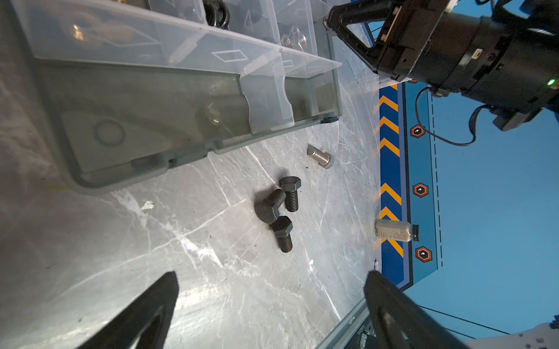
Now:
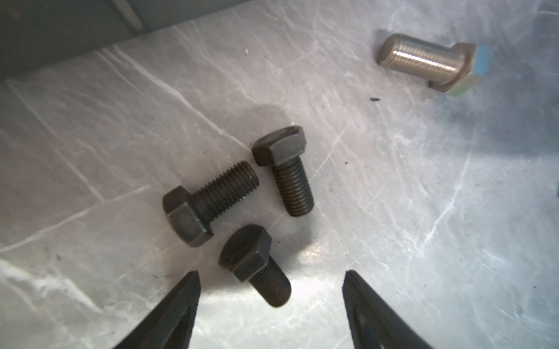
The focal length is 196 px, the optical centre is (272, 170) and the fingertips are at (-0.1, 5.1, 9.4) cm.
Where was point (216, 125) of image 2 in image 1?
[267, 173]
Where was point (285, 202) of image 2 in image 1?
[287, 206]
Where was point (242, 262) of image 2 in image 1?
[288, 226]
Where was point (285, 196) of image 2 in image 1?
[288, 203]
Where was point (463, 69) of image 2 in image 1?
[329, 161]
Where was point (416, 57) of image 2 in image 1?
[318, 155]
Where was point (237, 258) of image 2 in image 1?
[286, 225]
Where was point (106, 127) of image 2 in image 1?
[234, 171]
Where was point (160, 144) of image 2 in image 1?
[250, 180]
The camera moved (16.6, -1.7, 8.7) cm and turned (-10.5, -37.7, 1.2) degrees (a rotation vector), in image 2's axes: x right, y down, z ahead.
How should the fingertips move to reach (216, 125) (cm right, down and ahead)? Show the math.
Same point in image 1: (267, 173)
Lens distortion: small
Corrected for the turn = (267, 173) rotated by (10.5, 37.7, -1.2) degrees = (417, 130)
Shift in x = 417 - 216 = 201 px
Pixels from centre = 417 - 272 = 145 px
Depth = (focal length × move right - pixels from centre × move ahead) / shift = (196 × 16.6 - 145 × 8.7) / 201 = (3253.6 - 1261.5) / 201 = 1992.1 / 201 = 9.9 cm
Right of the camera ≈ -2.8 cm
Down from the camera ≈ -2.1 cm
From the fingertips = (right, down, depth) - fingertips = (-2.8, -2.1, 9.9) - (-0.1, 5.1, 9.4) = (-2.7, -7.2, 0.5) cm
Would closing now pinch that exact spot? no
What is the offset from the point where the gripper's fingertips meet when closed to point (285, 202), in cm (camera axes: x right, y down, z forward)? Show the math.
Same point in image 1: (287, 206)
Lens distortion: small
Corrected for the turn = (287, 206) rotated by (10.5, 37.7, -1.2) degrees = (448, 172)
Shift in x = 448 - 285 = 163 px
Pixels from centre = 448 - 272 = 176 px
Depth = (focal length × move right - pixels from centre × move ahead) / shift = (196 × 16.6 - 176 × 8.7) / 163 = (3253.6 - 1531.2) / 163 = 1722.4 / 163 = 10.6 cm
Right of the camera = (x - centre x) × depth / focal length = (285 - 272) × 10.6 / 196 = 0.7 cm
Down from the camera = (y - centre y) × depth / focal length = (202 - 170) × 10.6 / 196 = 1.7 cm
From the fingertips = (right, down, depth) - fingertips = (0.7, 1.7, 10.6) - (-0.1, 5.1, 9.4) = (0.8, -3.4, 1.2) cm
Would closing now pinch that exact spot? no
